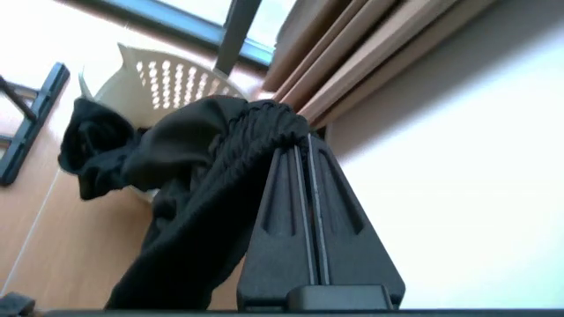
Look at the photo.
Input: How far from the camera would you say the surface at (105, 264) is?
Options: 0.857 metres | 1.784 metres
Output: 0.857 metres
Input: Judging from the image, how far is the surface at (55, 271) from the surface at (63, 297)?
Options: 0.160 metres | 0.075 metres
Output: 0.075 metres
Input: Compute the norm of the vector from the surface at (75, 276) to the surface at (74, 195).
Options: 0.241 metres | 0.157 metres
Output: 0.241 metres
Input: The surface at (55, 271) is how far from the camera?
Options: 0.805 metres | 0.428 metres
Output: 0.805 metres
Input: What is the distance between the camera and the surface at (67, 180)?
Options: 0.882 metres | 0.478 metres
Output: 0.882 metres
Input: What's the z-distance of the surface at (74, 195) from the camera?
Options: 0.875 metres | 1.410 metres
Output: 0.875 metres
